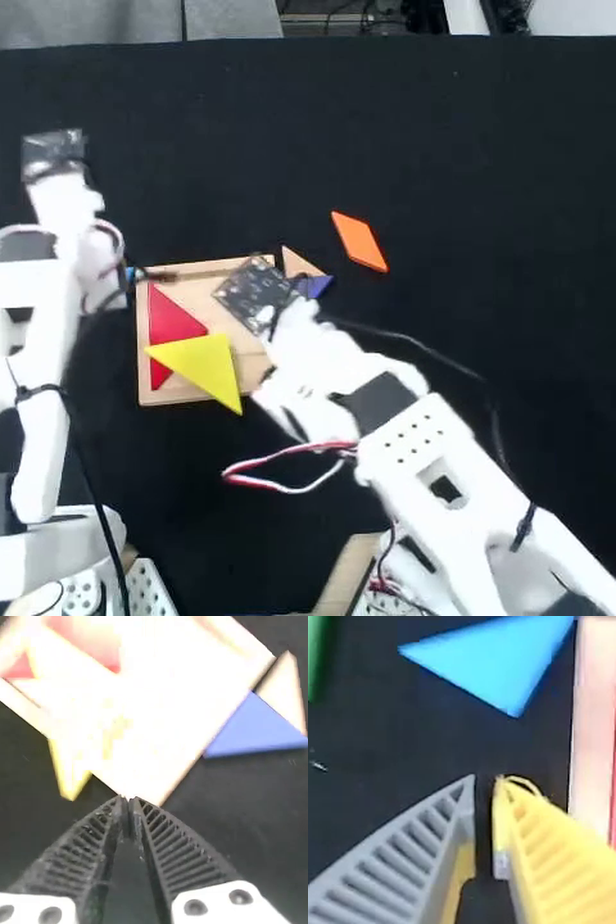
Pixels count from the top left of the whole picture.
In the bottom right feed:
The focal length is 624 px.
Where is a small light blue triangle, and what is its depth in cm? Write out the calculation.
Location: (495, 653)
Endpoints: (488, 620), (515, 717)
Apparent span = √((515 - 488)² + (717 - 620)²) = 101 px
True span ≈ 2.6 cm
Distance from the camera = focal length · true span / apparent span = 624 · 2.6 / 101 = 16.1 cm
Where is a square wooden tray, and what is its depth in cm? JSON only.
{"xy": [591, 723], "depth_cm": 16.4}
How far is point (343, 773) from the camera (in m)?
0.17
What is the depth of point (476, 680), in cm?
15.9
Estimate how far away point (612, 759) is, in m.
0.16
